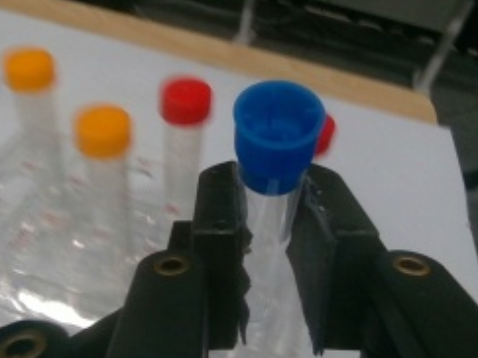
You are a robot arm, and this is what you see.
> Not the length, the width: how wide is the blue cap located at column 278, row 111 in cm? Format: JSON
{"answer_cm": 1.3}
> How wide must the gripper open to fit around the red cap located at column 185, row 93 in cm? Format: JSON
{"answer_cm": 1.8}
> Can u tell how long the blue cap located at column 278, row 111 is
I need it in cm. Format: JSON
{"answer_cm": 2.0}
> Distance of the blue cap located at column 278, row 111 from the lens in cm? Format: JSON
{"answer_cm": 7.2}
